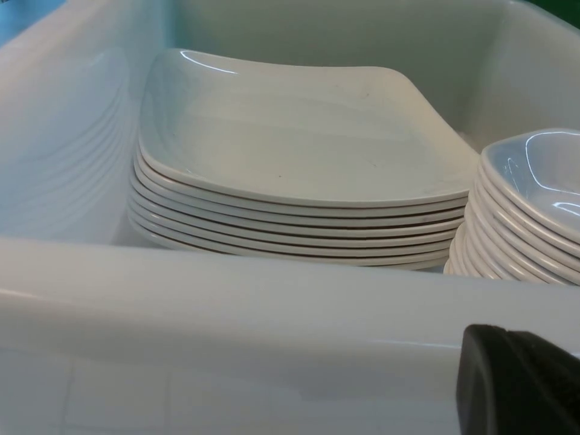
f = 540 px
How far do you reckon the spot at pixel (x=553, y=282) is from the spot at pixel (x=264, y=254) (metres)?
0.151 m.

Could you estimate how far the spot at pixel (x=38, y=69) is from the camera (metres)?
0.253 m.

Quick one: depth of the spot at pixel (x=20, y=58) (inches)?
9.8 in.

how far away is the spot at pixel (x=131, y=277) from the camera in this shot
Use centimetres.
13.3 cm.

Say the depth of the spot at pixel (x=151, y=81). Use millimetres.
415 mm.

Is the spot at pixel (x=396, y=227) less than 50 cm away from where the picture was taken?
Yes.

